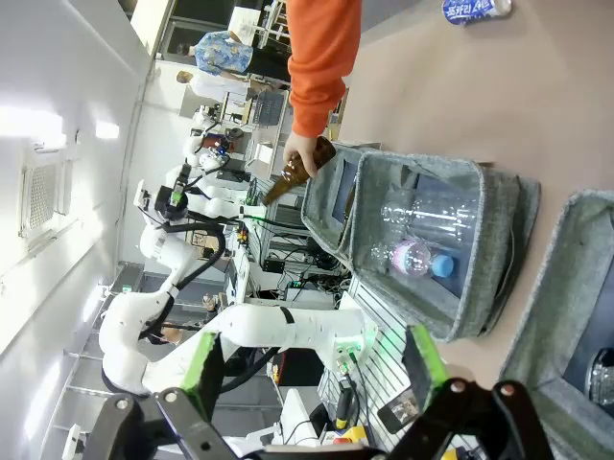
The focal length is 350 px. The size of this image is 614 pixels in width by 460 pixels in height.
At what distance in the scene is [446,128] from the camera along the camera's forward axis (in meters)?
0.541

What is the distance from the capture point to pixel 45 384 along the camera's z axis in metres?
2.357

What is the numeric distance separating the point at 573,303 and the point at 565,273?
0.037 m

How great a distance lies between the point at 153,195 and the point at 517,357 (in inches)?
36.91

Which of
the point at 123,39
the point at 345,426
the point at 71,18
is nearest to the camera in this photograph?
the point at 345,426

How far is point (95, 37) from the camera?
2.622m

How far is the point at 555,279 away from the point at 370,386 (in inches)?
26.82

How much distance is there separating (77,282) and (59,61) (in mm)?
2399

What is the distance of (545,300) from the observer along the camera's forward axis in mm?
285

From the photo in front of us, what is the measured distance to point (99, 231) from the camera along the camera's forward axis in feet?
12.905

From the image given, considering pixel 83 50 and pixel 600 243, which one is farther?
pixel 83 50

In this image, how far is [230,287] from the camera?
2.925m

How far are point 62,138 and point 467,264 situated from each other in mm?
3269

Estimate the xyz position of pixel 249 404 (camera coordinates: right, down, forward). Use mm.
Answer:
(-665, 1949, 3609)

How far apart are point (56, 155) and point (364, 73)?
2.832 metres

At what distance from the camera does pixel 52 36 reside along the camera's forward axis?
181.8 centimetres

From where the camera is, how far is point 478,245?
1.105 feet

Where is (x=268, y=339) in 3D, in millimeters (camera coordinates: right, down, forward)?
(-102, 268, 856)

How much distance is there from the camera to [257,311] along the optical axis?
85.6 centimetres

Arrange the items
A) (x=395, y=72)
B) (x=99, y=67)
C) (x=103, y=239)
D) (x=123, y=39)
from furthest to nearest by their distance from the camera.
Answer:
1. (x=103, y=239)
2. (x=123, y=39)
3. (x=99, y=67)
4. (x=395, y=72)

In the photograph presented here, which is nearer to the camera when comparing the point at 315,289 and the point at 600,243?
the point at 600,243

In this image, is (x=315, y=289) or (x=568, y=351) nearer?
(x=568, y=351)

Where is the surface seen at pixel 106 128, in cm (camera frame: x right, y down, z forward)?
(-249.4, -132.5, 365.0)
